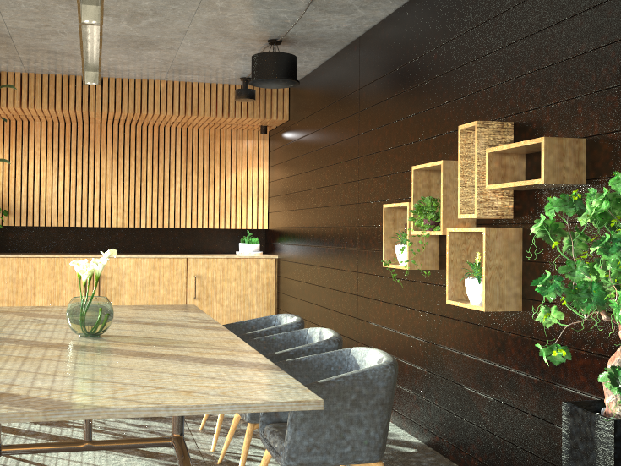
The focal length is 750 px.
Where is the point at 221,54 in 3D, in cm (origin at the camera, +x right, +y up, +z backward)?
(-95, 192, -798)

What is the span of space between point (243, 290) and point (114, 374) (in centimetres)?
676

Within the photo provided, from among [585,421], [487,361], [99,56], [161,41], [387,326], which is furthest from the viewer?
[161,41]

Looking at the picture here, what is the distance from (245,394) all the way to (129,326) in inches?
91.4

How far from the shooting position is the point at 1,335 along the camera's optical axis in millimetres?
4574

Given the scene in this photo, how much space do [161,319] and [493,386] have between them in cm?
241

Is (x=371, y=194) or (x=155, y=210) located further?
(x=155, y=210)

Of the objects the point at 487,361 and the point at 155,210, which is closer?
the point at 487,361

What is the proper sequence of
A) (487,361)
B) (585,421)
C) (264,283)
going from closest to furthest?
(585,421), (487,361), (264,283)

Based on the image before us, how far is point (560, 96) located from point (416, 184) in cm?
146

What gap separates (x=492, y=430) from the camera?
4.83m

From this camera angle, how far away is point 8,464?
16.3ft

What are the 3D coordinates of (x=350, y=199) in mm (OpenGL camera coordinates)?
(391, 336, -7455)

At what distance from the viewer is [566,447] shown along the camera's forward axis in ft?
10.6

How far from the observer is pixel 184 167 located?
10.5m

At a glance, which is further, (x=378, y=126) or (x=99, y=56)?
(x=378, y=126)

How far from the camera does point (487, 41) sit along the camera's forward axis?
4.92 m

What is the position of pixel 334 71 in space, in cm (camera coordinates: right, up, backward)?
(25, 172, -798)

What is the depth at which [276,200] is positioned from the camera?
10.4m

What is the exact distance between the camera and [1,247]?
10.0m

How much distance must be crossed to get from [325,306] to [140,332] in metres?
3.61

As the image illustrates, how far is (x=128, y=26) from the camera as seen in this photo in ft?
22.5

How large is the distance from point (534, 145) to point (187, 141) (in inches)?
283
